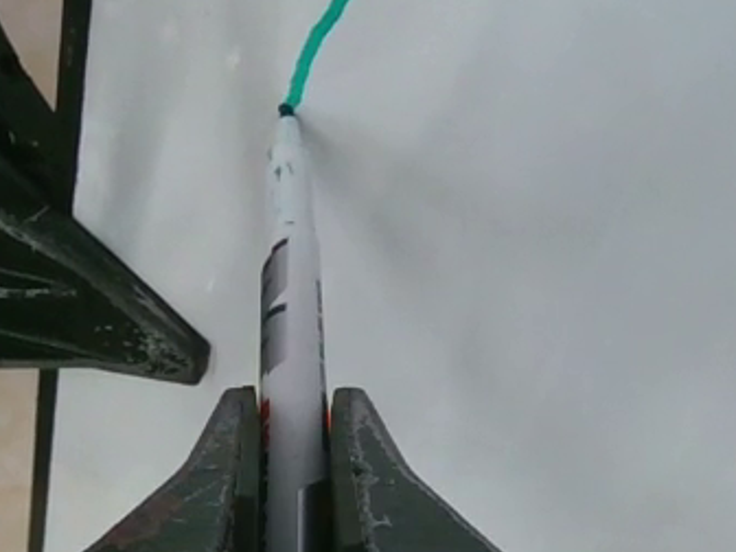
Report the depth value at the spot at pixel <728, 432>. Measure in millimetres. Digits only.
204
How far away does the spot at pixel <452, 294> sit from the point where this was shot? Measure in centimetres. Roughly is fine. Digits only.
20
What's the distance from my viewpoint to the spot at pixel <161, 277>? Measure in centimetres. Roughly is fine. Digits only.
22
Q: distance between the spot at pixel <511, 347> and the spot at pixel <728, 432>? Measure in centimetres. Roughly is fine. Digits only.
5
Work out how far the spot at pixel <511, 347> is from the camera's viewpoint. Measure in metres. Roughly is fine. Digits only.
0.21
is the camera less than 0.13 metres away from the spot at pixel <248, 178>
No.
